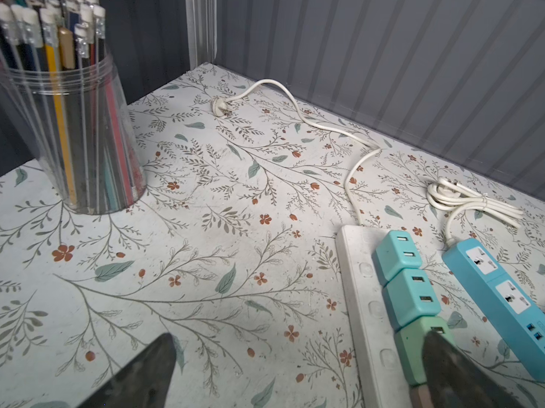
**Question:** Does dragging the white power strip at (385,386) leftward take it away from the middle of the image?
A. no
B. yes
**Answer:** A

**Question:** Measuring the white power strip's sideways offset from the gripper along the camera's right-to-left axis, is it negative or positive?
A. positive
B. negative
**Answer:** B

